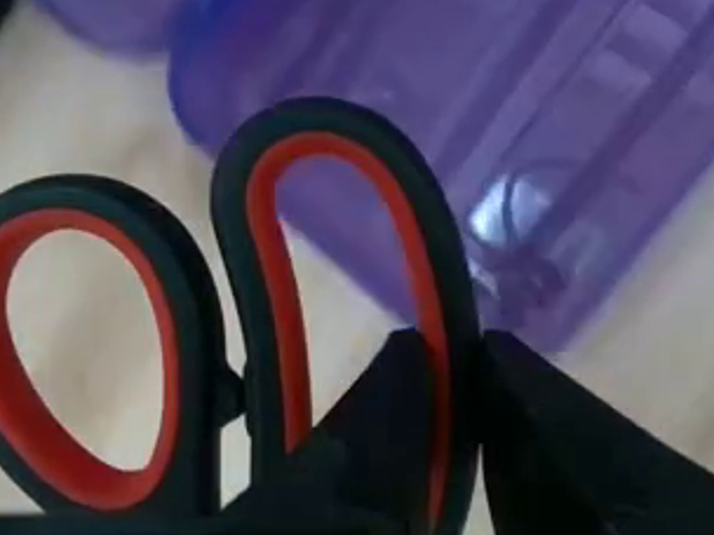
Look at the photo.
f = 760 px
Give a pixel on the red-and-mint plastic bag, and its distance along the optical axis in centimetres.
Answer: Not in frame.
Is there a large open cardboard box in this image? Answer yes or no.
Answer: No.
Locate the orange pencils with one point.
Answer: Not visible.
